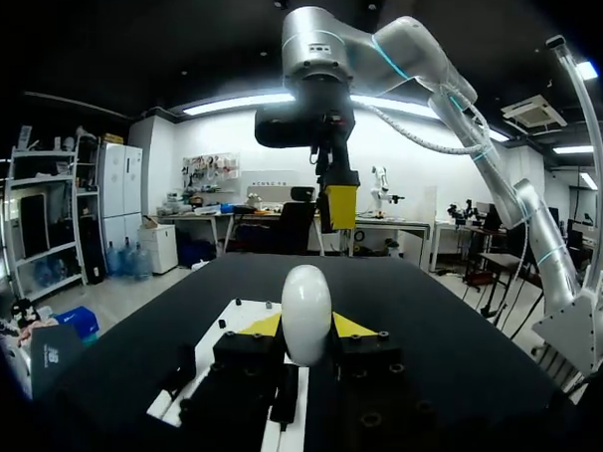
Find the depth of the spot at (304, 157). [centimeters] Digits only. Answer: 312.9
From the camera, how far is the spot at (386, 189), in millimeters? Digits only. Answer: 2532
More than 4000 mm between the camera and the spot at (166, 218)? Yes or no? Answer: No.
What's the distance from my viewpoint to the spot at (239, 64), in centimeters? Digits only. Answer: 223.2
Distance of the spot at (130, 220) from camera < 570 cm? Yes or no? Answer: Yes.
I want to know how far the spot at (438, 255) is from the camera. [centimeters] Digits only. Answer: 301.5
